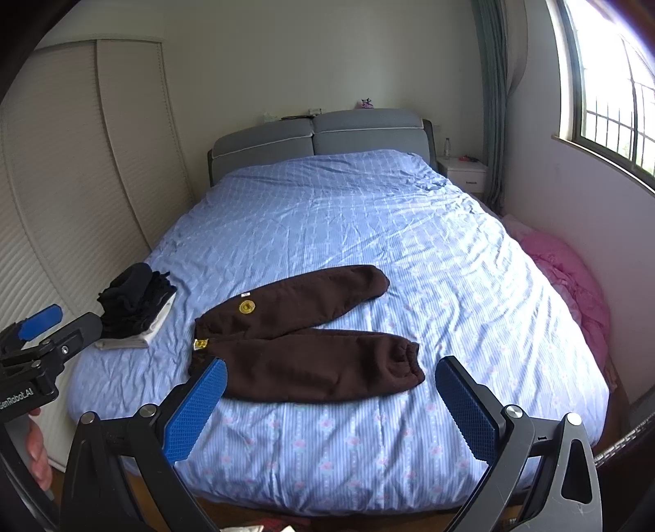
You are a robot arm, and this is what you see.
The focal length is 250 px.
In camera coordinates, pixel (342, 162) has a depth of 1536 mm.
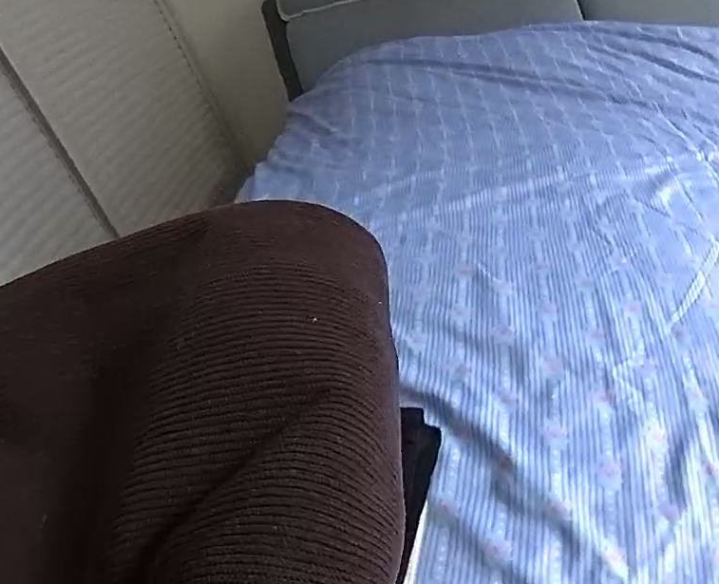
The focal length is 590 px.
In camera coordinates, pixel (486, 85) has a depth of 1297 mm.
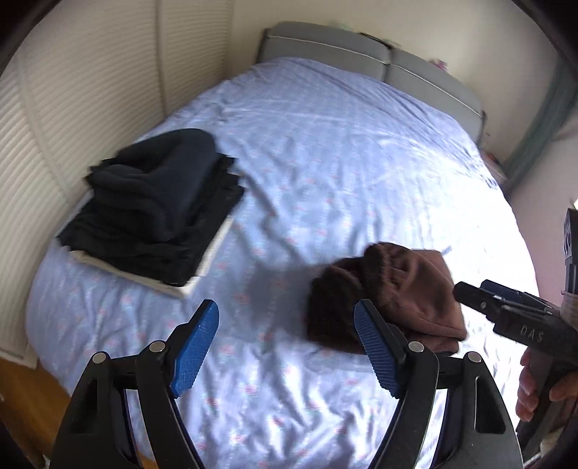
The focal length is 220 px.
In camera coordinates, pixel (341, 102) has a depth of 846 mm.
